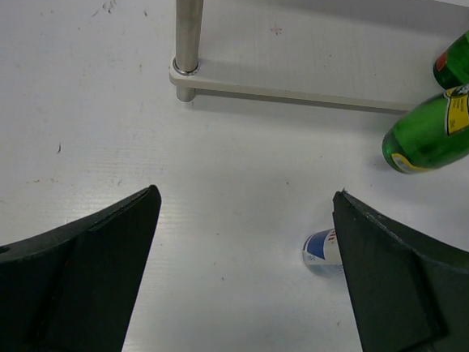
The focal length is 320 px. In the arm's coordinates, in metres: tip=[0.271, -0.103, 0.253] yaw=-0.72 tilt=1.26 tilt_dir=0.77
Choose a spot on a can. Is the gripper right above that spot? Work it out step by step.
Can: at (321, 254)
Going straight down, the gripper lands at: (200, 245)
Error right in the image ≈ 0.121 m
Error up in the image ≈ -0.009 m
Image right, in the arm's axes = (cos(yaw), sin(yaw)) = (cos(-0.72), sin(-0.72)) = (0.752, -0.659)
Image up, in the arm's axes = (-sin(yaw), cos(yaw)) = (0.659, 0.752)
Move = error right * image right + error up * image up = 0.121 * (0.752, -0.659) + (-0.009) * (0.659, 0.752) = (0.085, -0.087) m
Goal = tip + move = (0.271, -0.103) + (0.085, -0.087) = (0.356, -0.190) m
Distance to move = sqrt(0.085^2 + (-0.087)^2) = 0.122 m
Lined up (within 0.02 m)? 0.122 >= 0.02, so no
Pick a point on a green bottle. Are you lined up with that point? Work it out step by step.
Green bottle: at (458, 120)
Going straight down, the gripper lands at: (200, 245)
Error right in the image ≈ 0.204 m
Error up in the image ≈ 0.099 m
Image right, in the arm's axes = (cos(yaw), sin(yaw)) = (cos(-0.72), sin(-0.72)) = (0.752, -0.659)
Image up, in the arm's axes = (-sin(yaw), cos(yaw)) = (0.659, 0.752)
Move = error right * image right + error up * image up = 0.204 * (0.752, -0.659) + 0.099 * (0.659, 0.752) = (0.219, -0.060) m
Goal = tip + move = (0.271, -0.103) + (0.219, -0.060) = (0.490, -0.163) m
Distance to move = sqrt(0.219^2 + (-0.060)^2) = 0.227 m
Lined up (within 0.02 m)? 0.227 >= 0.02, so no
